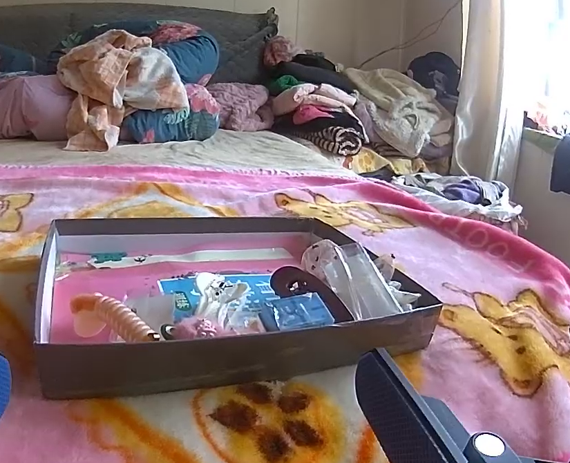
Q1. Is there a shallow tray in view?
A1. yep

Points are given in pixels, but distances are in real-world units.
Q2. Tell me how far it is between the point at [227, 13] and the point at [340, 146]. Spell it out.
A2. one hundred six centimetres

